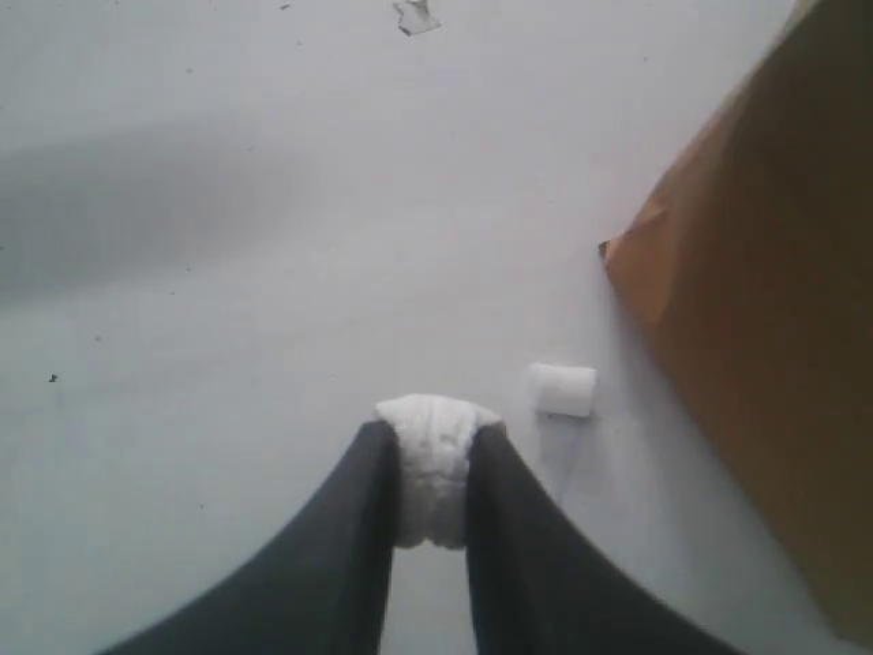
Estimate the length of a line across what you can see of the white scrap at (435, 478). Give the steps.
True size: about 2.6 cm
Edge pixels: (434, 543), (438, 395)
Apparent size = sqrt((438 - 434)^2 + (543 - 395)^2) = 148 px
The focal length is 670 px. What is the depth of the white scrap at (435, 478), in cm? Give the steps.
Depth = focal length * true size / apparent size = 670 * 2.6 / 148 = 11.8 cm
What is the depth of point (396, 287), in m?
0.321
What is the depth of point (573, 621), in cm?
6.5
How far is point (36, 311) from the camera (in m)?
0.304
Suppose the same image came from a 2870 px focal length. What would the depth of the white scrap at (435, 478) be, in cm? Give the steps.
Depth = focal length * true size / apparent size = 2870 * 2.6 / 148 = 50.4 cm
